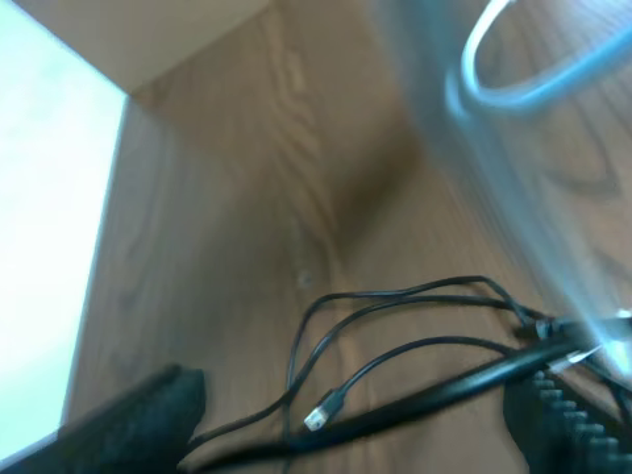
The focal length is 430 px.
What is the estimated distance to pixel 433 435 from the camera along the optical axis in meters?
0.277

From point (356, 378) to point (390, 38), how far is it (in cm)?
40.1

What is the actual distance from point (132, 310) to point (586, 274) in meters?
0.461

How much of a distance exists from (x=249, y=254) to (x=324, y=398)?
0.586ft

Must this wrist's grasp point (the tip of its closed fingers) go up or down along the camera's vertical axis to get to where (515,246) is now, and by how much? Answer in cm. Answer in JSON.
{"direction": "up", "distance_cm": 2.6}

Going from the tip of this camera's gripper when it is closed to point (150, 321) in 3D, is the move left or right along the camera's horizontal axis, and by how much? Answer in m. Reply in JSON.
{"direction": "left", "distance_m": 0.186}

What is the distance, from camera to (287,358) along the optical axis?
36.6 centimetres

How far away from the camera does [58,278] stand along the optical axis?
0.547 meters

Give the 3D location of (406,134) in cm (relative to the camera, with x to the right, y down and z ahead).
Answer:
(9.1, -10.2, 42.2)

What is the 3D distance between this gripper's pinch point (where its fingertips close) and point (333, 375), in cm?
25.3

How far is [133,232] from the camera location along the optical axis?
58.9 centimetres

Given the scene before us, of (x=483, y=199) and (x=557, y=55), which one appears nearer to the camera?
(x=483, y=199)

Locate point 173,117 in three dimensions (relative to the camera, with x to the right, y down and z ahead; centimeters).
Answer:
(-22.3, -18.8, 69.5)

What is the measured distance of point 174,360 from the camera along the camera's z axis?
0.435 m

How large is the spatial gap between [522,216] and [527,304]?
0.072 m

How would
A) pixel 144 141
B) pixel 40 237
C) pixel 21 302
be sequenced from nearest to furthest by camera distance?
pixel 21 302 → pixel 40 237 → pixel 144 141

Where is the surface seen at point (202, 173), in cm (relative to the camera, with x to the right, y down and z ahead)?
(-14.7, -8.4, 57.6)

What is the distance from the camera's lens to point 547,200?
313mm

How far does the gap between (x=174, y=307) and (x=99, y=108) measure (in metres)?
0.451

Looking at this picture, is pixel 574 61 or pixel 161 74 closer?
pixel 574 61

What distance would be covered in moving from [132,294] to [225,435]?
235 millimetres

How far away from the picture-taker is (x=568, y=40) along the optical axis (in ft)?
1.229

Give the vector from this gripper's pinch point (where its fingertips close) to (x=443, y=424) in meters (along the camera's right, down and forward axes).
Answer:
(0.077, 0.091, 0.182)

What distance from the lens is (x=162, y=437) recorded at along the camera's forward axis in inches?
3.14

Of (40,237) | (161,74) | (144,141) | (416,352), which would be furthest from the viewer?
(161,74)

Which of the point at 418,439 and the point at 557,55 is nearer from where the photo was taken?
the point at 418,439

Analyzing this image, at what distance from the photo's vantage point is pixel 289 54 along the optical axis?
0.615 metres
